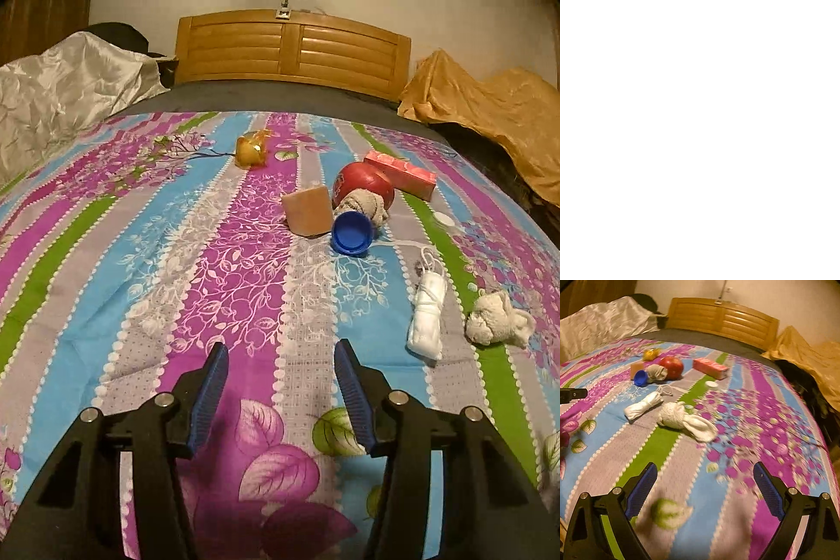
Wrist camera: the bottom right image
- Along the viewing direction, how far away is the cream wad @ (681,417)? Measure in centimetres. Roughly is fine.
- It's about 21 centimetres away.
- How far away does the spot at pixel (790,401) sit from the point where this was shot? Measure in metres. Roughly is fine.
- Close to 0.40 metres.
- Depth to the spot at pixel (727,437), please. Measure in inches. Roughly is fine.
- Around 9 inches.
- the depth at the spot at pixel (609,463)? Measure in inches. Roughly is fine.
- It's roughly 6 inches from the lens.
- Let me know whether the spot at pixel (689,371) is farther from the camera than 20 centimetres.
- yes
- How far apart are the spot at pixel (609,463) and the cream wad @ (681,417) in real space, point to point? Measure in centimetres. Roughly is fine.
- Around 13 centimetres, point to point.
